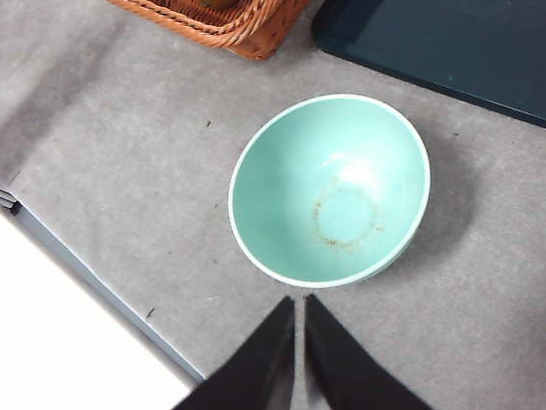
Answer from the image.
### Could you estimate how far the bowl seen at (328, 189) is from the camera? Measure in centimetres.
about 31.5 centimeters

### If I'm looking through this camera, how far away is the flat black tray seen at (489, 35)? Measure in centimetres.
about 30.6 centimeters

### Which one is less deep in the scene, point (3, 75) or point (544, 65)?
point (544, 65)

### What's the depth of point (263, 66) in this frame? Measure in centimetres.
about 38.1 centimeters

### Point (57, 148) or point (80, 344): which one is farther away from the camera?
point (57, 148)

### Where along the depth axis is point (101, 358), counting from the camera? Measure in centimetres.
about 33.6 centimeters

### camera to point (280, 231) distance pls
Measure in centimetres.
about 30.2 centimeters

